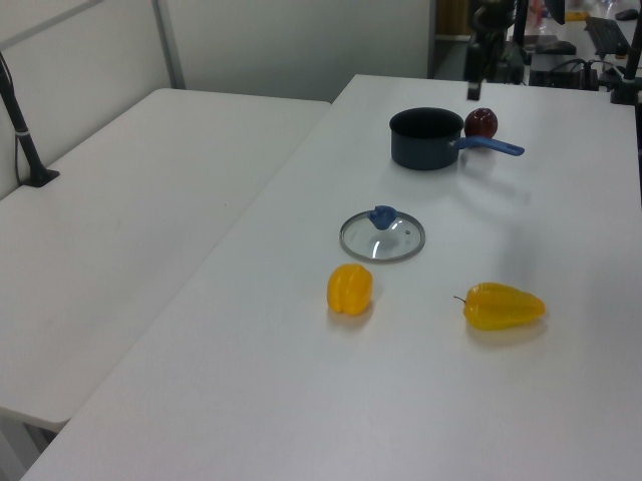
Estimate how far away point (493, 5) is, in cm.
94.6
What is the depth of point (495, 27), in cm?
96.8
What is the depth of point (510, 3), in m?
0.95
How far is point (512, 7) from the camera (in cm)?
95.9
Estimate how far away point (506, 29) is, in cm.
97.6
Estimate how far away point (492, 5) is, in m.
0.95
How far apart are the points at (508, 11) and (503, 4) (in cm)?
1.7
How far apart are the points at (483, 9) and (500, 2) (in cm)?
2.8
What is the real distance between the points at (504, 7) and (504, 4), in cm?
0.5
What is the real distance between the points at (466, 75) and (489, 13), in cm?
9.9
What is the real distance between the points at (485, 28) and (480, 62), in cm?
5.3
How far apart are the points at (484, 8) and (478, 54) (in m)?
0.07
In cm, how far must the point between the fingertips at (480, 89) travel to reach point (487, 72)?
4.5
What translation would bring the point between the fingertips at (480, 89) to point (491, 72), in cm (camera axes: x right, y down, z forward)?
2.3, -3.5, 1.8
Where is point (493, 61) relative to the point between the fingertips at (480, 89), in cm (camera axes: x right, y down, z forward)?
2.2, -5.1, 0.5
